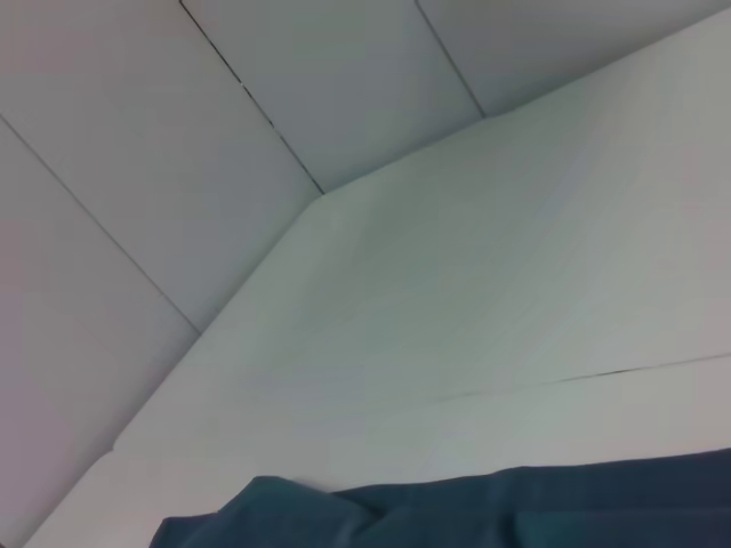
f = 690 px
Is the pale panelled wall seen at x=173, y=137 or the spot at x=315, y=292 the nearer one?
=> the spot at x=315, y=292
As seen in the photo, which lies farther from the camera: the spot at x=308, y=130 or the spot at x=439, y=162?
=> the spot at x=308, y=130
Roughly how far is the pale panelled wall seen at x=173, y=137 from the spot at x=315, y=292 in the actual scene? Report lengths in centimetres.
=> 39.1 cm
